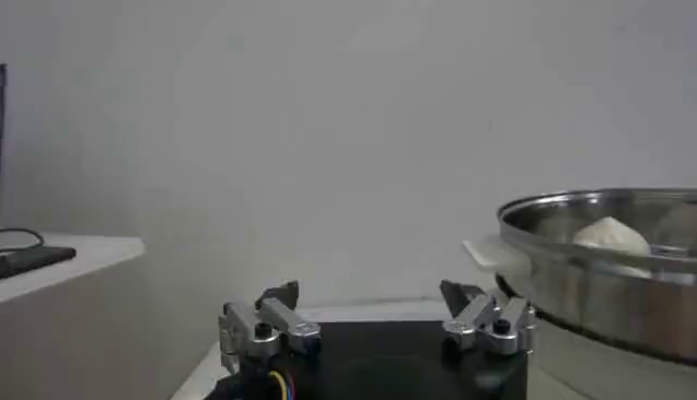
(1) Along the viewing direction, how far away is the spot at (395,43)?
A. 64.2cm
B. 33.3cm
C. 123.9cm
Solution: A.
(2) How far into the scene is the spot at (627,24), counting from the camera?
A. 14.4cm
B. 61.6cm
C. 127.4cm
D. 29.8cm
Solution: B.
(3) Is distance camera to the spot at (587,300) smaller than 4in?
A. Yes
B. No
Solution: B.
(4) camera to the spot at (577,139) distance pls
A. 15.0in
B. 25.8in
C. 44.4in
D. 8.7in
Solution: B.
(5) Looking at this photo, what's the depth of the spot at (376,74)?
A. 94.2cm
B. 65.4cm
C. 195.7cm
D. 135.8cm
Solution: B.
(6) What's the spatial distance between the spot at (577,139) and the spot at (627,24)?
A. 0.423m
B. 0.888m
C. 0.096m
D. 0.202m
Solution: D.
